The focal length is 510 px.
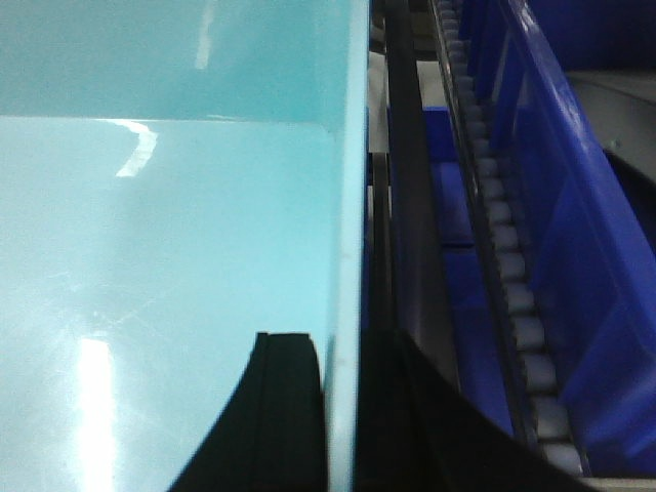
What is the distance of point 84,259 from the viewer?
0.660 ft

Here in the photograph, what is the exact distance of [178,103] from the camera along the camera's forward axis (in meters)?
0.217

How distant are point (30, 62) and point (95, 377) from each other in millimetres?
129

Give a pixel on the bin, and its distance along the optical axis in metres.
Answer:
[164,226], 0.204 metres

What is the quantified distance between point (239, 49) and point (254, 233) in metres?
0.076

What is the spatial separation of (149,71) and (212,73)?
0.084 feet

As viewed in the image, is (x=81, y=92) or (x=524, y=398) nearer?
(x=81, y=92)

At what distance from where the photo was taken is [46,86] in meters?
0.212

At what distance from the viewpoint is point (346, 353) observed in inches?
3.64

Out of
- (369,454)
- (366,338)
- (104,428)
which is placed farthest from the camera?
(104,428)

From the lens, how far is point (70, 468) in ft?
0.603

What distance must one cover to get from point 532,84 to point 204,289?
1.073ft

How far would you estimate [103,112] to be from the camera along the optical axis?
21.7 centimetres

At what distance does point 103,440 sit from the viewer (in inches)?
7.46

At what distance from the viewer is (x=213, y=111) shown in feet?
0.718

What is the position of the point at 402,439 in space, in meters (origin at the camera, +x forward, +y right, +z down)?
(0.080, 0.011, 0.033)

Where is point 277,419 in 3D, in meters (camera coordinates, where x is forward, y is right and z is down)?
(0.082, -0.008, 0.031)
